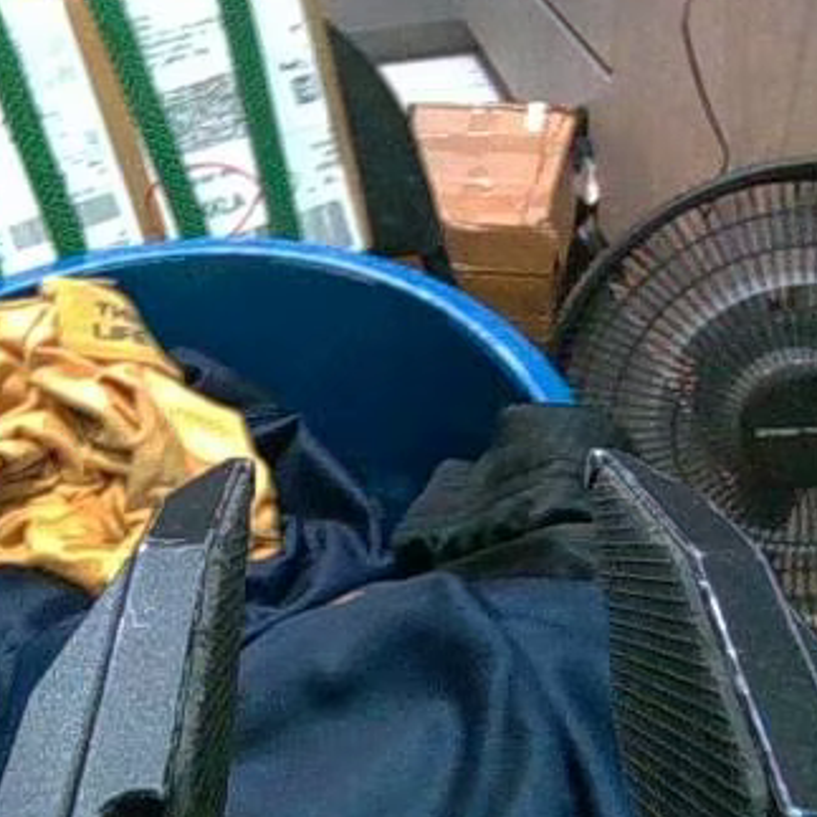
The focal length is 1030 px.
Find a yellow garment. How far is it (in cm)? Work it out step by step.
Pixel: (29, 443)
Edge pixels: (28, 298), (47, 571)
Span in the image = sqrt((47 - 28)**2 + (571 - 298)**2) = 274 px
Actual span ~ 10.2 cm
Distance from the camera = focal length * actual span / span in the image = 1030 * 10.2 / 274 = 38.3 cm
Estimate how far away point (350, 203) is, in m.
0.512
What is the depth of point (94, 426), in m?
0.379
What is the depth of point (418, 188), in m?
0.611
